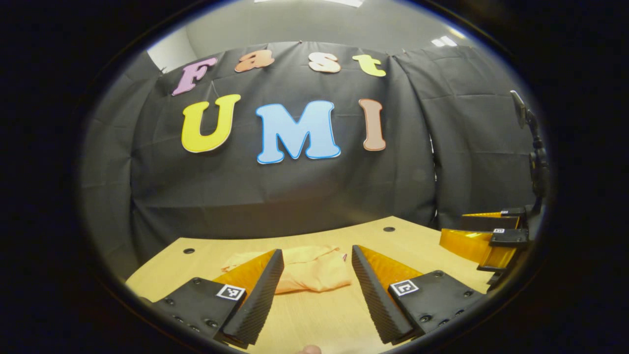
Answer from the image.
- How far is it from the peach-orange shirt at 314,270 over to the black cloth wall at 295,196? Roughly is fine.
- 17 inches
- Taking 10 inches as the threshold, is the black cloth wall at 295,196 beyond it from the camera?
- Yes
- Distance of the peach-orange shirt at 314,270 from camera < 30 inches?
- Yes
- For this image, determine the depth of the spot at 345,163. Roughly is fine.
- 31 inches
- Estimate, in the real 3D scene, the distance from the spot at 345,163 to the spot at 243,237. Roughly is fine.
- 27 inches
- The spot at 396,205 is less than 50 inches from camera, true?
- Yes
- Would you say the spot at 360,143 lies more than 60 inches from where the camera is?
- No
